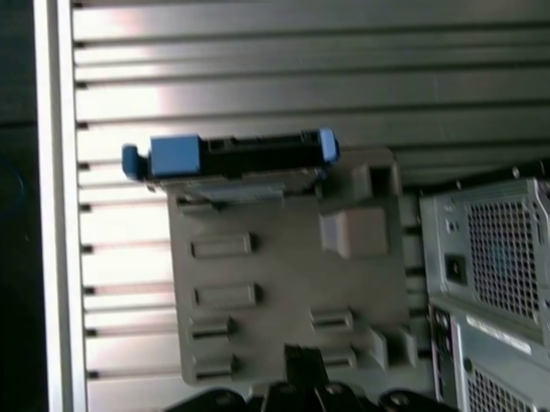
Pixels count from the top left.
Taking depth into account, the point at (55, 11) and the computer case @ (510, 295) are 47.0 centimeters apart.
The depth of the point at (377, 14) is 37.5 centimeters.
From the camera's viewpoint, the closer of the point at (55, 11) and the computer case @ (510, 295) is the computer case @ (510, 295).
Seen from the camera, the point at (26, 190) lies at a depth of 120.2 centimeters.
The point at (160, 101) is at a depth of 36.9 centimeters.
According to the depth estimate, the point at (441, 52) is 37.4 centimeters from the camera.
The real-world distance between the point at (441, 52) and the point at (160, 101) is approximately 28.2 centimeters.
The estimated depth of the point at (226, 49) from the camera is 37.2 centimeters.
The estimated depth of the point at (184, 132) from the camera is 36.8 centimeters.
